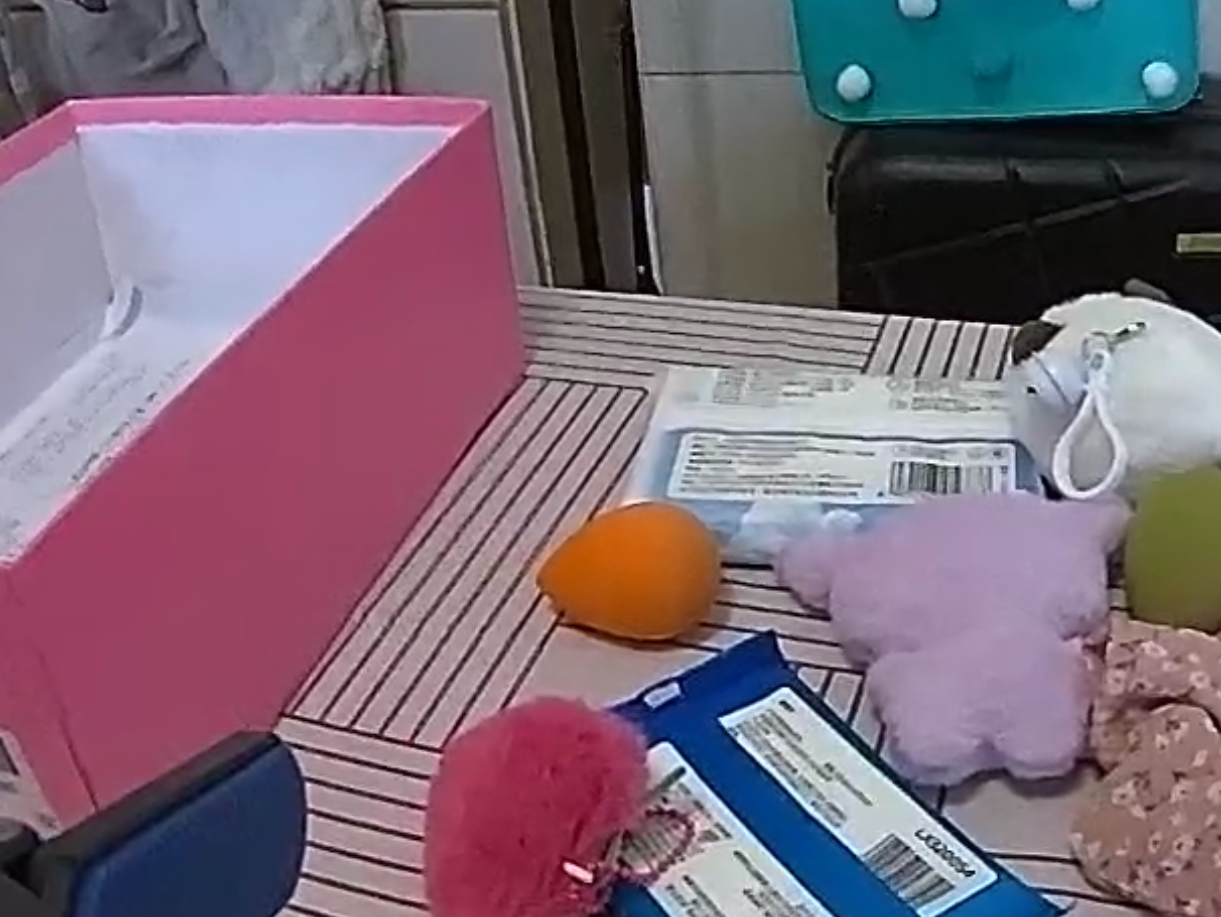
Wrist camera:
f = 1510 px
Operator: Which is nearer the left edge of the frame, the green ball @ (1195, 533) or the blue tissue pack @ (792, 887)?
Robot: The blue tissue pack.
Operator: If a level laser beam moves downward across the image from its top, which of the orange ball @ (635, 577) or the blue tissue pack does it cross first?
Robot: The orange ball.
Operator: In the camera image, is it false that the blue tissue pack isn't on the green ball @ (1195, 533)'s left?
Robot: Yes.
Operator: If your backpack had only a little room left, which would be harder to squeeze in: the pink box @ (43, 613) or the blue tissue pack?
Robot: The pink box.
